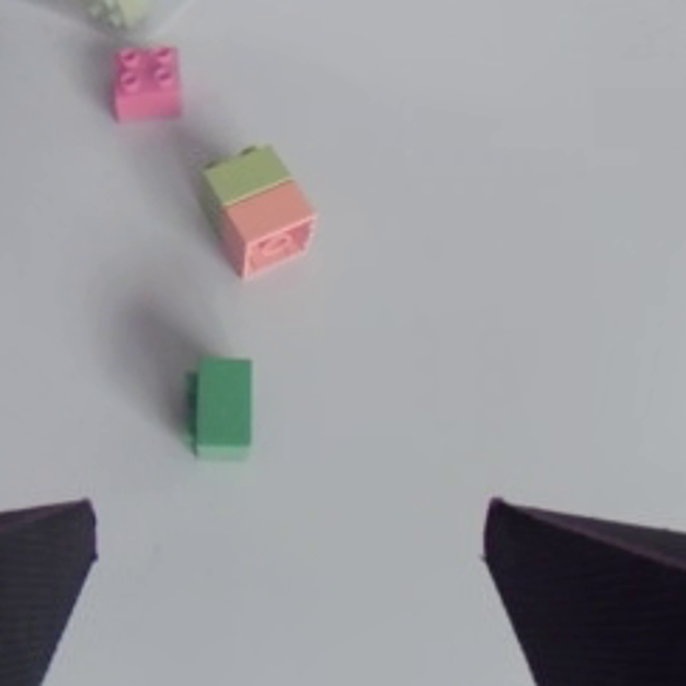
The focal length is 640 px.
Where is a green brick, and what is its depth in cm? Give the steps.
Pixel: (220, 406)
Edges: (219, 358), (219, 456)
Apparent size = 456 - 358 = 98 px
Actual size ~ 3.4 cm
Distance = focal length * actual size / apparent size = 640 * 3.4 / 98 = 22.2 cm
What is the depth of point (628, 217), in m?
0.31
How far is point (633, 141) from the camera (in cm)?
32.7
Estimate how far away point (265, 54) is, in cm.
31.0
